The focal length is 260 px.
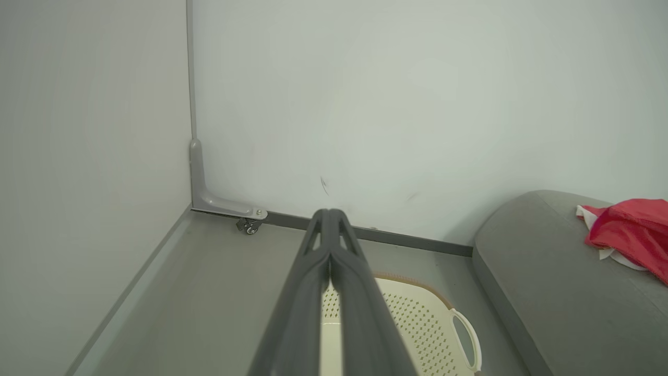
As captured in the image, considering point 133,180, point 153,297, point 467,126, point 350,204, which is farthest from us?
point 350,204

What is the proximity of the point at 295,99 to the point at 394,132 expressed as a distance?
0.255 m

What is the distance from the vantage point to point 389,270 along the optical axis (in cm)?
75.1

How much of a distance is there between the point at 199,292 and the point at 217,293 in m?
0.039

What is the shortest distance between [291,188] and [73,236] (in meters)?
0.469

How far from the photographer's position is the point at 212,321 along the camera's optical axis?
1.696 ft

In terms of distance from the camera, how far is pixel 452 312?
492 millimetres

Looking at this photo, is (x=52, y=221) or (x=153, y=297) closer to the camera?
(x=52, y=221)

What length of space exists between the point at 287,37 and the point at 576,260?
0.736m

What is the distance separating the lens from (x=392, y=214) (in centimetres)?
78.7

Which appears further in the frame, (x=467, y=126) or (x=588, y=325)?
(x=467, y=126)

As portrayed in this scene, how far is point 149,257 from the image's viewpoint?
50.9 centimetres

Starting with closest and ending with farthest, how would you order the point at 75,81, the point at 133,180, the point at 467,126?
the point at 75,81 < the point at 133,180 < the point at 467,126

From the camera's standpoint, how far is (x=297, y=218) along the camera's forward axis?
2.584 feet

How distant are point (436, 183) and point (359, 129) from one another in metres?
0.275

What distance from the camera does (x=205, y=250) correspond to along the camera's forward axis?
2.165 feet

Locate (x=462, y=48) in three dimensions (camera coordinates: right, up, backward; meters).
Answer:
(0.275, 0.286, -0.536)

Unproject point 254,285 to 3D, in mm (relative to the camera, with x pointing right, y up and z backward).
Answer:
(-188, -246, -607)

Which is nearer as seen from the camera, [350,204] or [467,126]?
[467,126]

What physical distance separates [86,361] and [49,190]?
0.292 metres

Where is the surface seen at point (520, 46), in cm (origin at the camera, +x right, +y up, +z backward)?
(39.9, 29.3, -52.9)

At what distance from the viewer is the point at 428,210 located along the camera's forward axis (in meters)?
0.777

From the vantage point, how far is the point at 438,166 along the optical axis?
69.4cm
